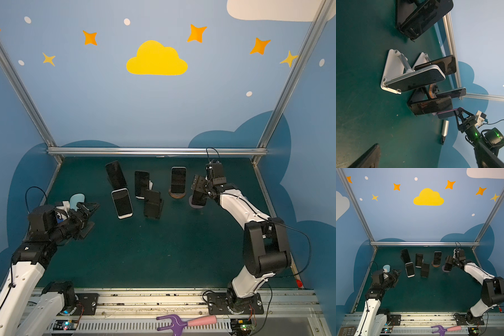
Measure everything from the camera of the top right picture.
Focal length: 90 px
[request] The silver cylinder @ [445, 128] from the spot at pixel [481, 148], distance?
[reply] 27.2 in
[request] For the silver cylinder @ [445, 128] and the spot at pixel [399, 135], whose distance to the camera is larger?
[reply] the silver cylinder @ [445, 128]
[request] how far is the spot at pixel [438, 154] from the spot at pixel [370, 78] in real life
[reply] 28.8 in
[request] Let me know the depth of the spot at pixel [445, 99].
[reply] 11.9 in
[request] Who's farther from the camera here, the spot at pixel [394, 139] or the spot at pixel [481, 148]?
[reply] the spot at pixel [394, 139]
